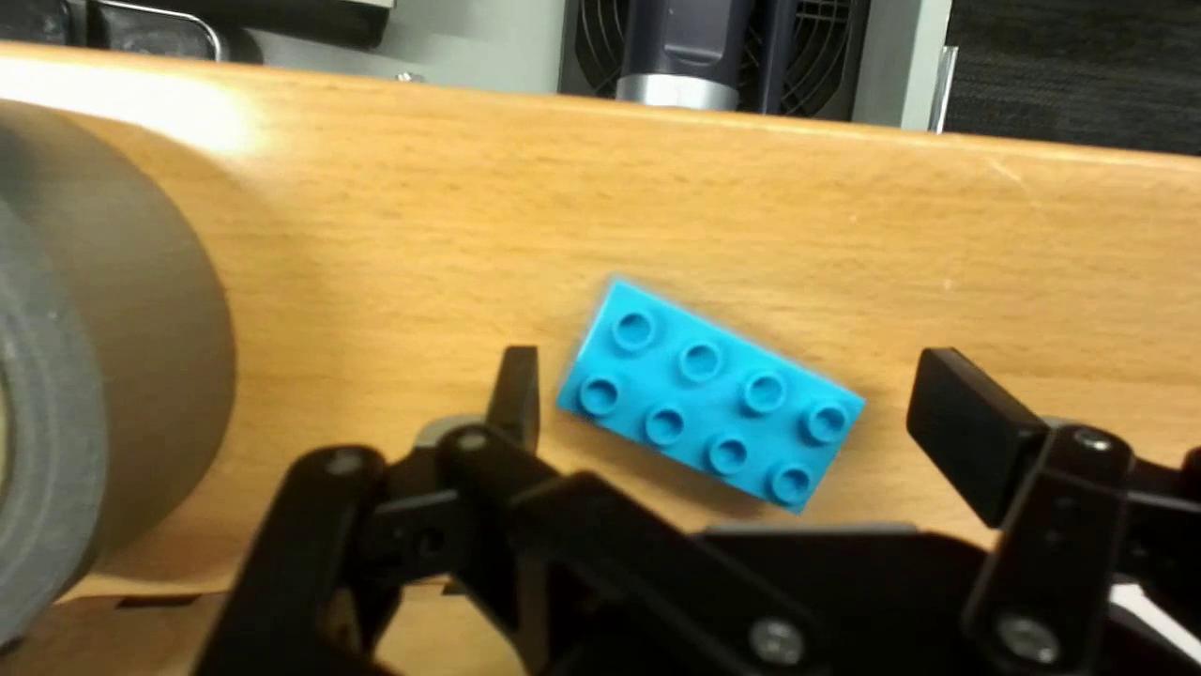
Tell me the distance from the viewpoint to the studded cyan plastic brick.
164 mm
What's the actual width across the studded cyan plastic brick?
33 mm
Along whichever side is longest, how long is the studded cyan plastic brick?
67 mm
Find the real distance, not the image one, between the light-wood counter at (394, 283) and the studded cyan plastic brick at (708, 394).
80 mm
